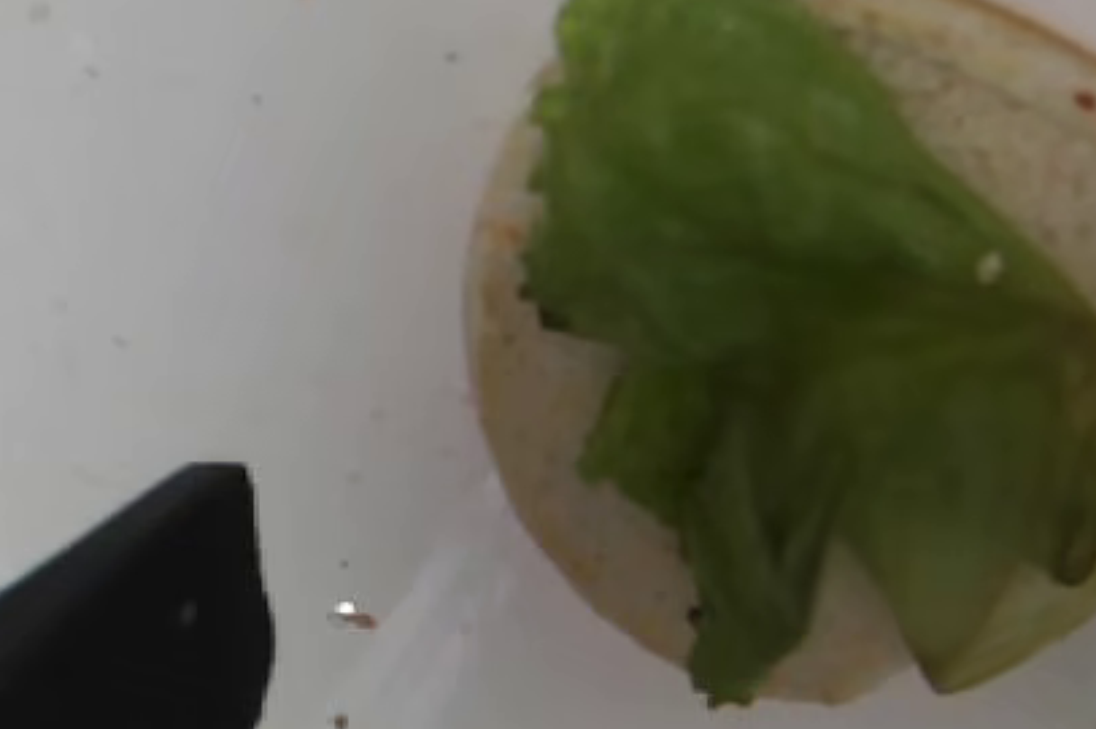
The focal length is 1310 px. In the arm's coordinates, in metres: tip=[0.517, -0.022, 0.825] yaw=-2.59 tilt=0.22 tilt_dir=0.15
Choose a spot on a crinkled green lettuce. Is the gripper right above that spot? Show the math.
Crinkled green lettuce: at (795, 328)
Where the gripper would land: (761, 459)
Gap right in the image ≈ 0.004 m
Gap up in the image ≈ 0.015 m
Image right, in the arm's axes = (cos(yaw), sin(yaw)) = (cos(-2.59), sin(-2.59)) = (-0.852, -0.524)
Image up, in the arm's axes = (-sin(yaw), cos(yaw)) = (0.524, -0.852)
Move = gap right × image right + gap up × image up = 0.004 × (-0.852, -0.524) + 0.015 × (0.524, -0.852) = (0.004, -0.015) m
Target = tip + move = (0.517, -0.022) + (0.004, -0.015) = (0.521, -0.037) m
Distance to move = √(0.004² + (-0.015)²) = 0.016 m
Lined up (within 0.02 m)? 0.016 < 0.02, so yes
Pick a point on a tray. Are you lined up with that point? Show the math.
Tray: at (176, 1)
Where the gripper would land: (761, 459)
Gap right in the image ≈ -0.077 m
Gap up in the image ≈ 0.043 m
Image right, in the arm's axes = (cos(yaw), sin(yaw)) = (cos(-2.59), sin(-2.59)) = (-0.852, -0.524)
Image up, in the arm's axes = (-sin(yaw), cos(yaw)) = (0.524, -0.852)
Move = gap right × image right + gap up × image up = -0.077 × (-0.852, -0.524) + 0.043 × (0.524, -0.852) = (0.088, 0.004) m
Target = tip + move = (0.517, -0.022) + (0.088, 0.004) = (0.605, -0.018) m
Distance to move = √(0.088² + 0.004²) = 0.088 m
Lined up (within 0.02 m)? 0.088 ≥ 0.02, so no
